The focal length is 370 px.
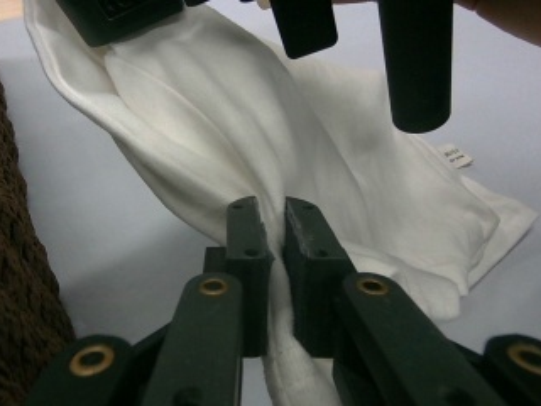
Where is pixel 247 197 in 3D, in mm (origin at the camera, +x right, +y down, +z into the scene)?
(-7, -2, 108)

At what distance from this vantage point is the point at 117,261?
0.687 ft

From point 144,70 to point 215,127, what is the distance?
0.03 metres

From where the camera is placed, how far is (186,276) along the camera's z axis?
0.21 metres

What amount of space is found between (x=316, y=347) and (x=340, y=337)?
0.035 ft

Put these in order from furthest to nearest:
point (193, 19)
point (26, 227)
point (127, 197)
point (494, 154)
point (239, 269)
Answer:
point (494, 154), point (127, 197), point (26, 227), point (193, 19), point (239, 269)

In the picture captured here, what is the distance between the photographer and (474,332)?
220 mm

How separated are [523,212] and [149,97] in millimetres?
266

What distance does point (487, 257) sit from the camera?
24.8 centimetres

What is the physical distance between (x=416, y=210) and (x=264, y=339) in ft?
0.57

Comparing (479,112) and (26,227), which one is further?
(479,112)

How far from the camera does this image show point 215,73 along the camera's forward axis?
122 millimetres

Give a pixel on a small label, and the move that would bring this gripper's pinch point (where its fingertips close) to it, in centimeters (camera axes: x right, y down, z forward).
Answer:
(453, 156), offset (14.2, -4.3, 18.6)

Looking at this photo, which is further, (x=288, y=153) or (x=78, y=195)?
(x=78, y=195)

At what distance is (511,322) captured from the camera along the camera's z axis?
228mm

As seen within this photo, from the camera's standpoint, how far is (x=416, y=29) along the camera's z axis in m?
0.13

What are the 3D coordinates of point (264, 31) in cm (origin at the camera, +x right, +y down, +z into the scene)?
(-0.7, -17.3, 36.7)

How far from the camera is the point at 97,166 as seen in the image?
24.6cm
